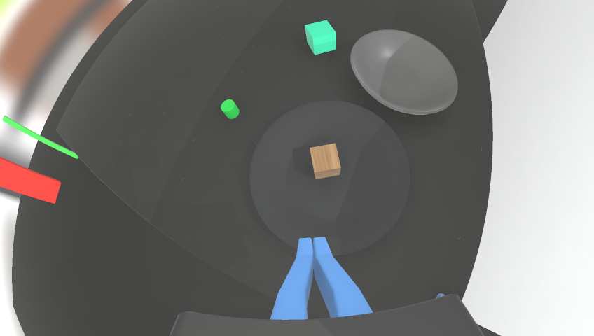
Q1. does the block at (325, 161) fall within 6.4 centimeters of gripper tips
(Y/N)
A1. N.

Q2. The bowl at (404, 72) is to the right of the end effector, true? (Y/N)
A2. Y.

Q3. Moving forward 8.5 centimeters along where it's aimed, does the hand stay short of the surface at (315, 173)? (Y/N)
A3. Y.

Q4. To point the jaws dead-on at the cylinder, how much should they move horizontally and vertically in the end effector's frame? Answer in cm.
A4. 9.8 centimeters left, 7.5 centimeters up.

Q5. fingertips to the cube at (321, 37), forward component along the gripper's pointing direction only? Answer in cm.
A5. 23.5 centimeters.

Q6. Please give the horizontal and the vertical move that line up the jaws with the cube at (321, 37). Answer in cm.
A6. 3.1 centimeters right, 18.3 centimeters up.

